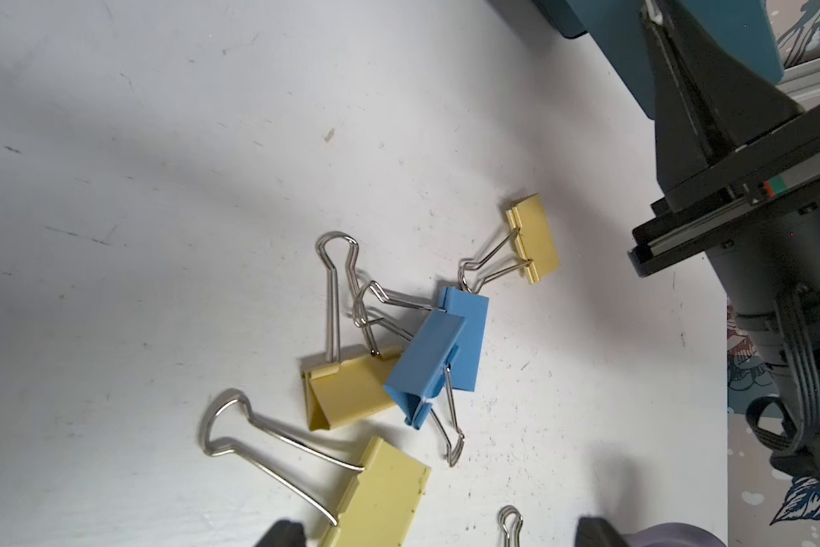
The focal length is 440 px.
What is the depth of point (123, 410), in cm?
14.8
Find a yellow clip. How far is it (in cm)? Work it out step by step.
Pixel: (525, 215)
Edges: (521, 200), (543, 277)
Size in the image = sqrt((543 - 521)^2 + (277 - 200)^2) = 80 px
True size: about 5.1 cm
Distance from the camera = focal length * true size / size in the image = 440 * 5.1 / 80 = 28.1 cm
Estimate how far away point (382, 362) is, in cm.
21.3
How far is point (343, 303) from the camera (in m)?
0.209
